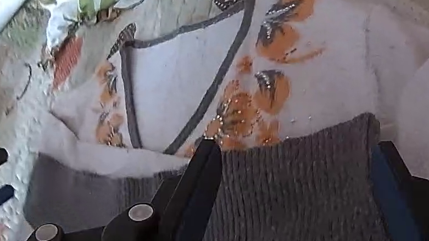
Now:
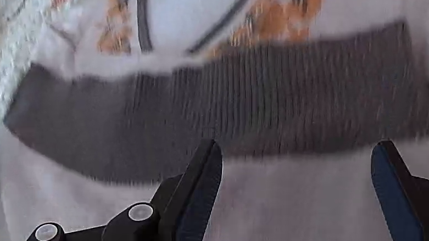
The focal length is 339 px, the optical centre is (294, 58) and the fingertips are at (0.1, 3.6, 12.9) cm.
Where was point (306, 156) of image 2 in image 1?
out of view
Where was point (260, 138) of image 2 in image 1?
out of view
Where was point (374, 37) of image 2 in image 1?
[339, 136]
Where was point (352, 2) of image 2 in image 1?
[322, 83]
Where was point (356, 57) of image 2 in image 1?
[320, 165]
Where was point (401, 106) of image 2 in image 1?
[363, 228]
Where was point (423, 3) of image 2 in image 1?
[397, 80]
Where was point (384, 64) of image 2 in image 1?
[347, 174]
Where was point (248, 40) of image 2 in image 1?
[219, 138]
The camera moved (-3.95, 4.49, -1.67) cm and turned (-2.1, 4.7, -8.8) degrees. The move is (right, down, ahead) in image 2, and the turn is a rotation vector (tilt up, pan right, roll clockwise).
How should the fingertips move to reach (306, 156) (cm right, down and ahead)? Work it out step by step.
Same point in image 1: out of view, so can't triangulate
Estimated depth: about 14.4 cm
Right of the camera = (x - centre x) * depth / focal length = (306 - 294) * 14.4 / 339 = 0.5 cm
Down from the camera = (y - centre y) * depth / focal length = (156 - 58) * 14.4 / 339 = 4.2 cm
From the fingertips = (right, down, depth) - fingertips = (0.5, 4.2, 14.4) - (0.1, 3.6, 12.9) = (0.4, 0.6, 1.5) cm
Between the fingers? maybe
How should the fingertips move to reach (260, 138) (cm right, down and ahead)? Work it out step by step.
Same point in image 1: out of view, so can't triangulate
Estimated depth: about 15.8 cm
Right of the camera = (x - centre x) * depth / focal length = (260 - 294) * 15.8 / 339 = -1.6 cm
Down from the camera = (y - centre y) * depth / focal length = (138 - 58) * 15.8 / 339 = 3.7 cm
From the fingertips = (right, down, depth) - fingertips = (-1.6, 3.7, 15.8) - (0.1, 3.6, 12.9) = (-1.7, 0.1, 2.9) cm
Between the fingers? no
